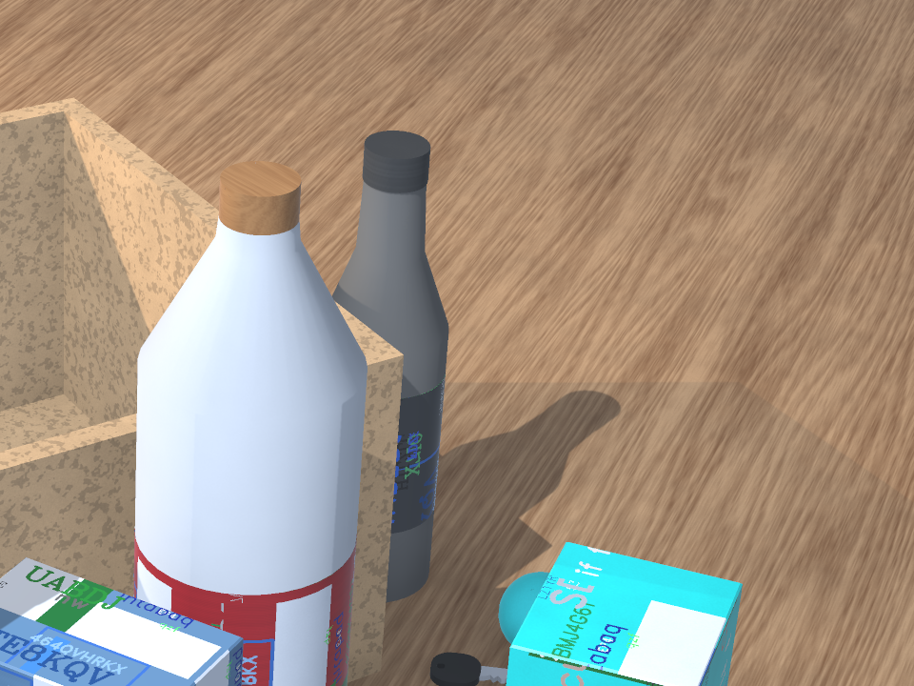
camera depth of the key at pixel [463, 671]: 4.1 ft.
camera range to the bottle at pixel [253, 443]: 3.3 ft.
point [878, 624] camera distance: 4.3 ft.
